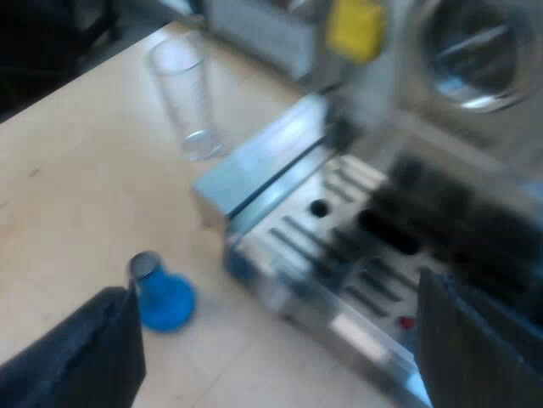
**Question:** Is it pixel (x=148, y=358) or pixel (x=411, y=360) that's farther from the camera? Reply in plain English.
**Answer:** The more distant is pixel (x=148, y=358).

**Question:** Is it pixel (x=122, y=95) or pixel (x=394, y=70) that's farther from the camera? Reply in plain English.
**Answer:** The more distant is pixel (x=122, y=95).

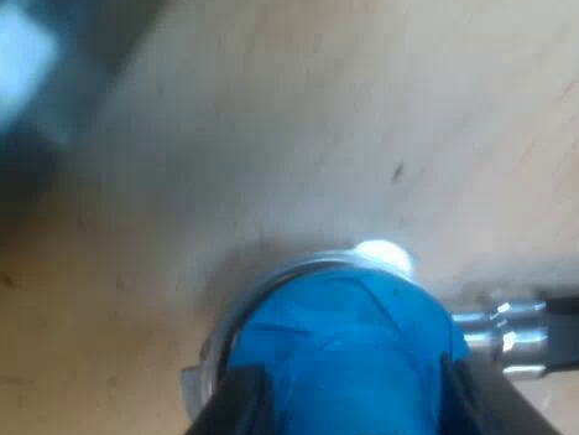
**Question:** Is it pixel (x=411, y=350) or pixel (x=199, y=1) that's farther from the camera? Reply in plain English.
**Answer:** The more distant is pixel (x=199, y=1).

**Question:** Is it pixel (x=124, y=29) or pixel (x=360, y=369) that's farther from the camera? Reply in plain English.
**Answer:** The more distant is pixel (x=124, y=29).

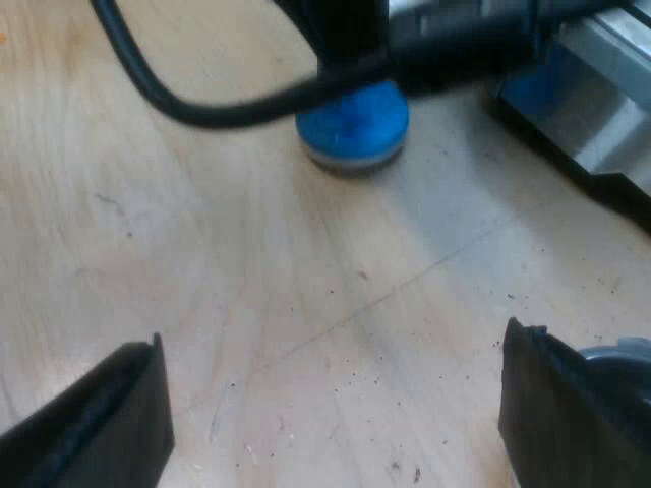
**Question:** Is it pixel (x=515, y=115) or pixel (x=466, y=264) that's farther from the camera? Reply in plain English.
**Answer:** The more distant is pixel (x=515, y=115).

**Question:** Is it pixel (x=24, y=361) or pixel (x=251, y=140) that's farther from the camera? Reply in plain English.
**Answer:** The more distant is pixel (x=251, y=140).

